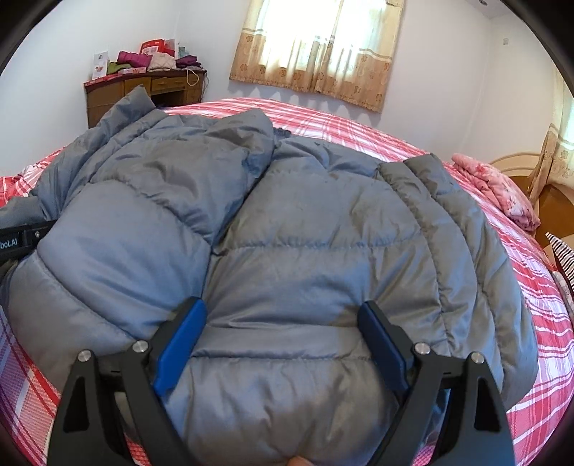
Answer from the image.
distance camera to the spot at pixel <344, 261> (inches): 4
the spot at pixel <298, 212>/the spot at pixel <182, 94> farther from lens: spot at pixel <182, 94>
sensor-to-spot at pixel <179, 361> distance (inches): 3
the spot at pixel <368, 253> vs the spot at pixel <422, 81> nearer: spot at pixel <368, 253>
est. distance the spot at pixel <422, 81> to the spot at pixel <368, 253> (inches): 89
